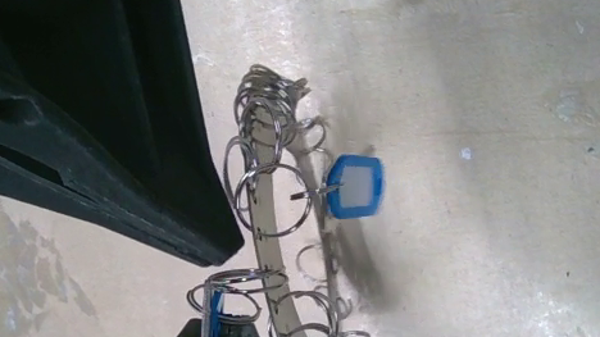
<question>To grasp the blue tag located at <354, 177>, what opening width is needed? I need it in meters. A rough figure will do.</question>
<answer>0.03 m</answer>
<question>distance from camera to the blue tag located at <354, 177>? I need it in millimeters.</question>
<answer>277 mm</answer>
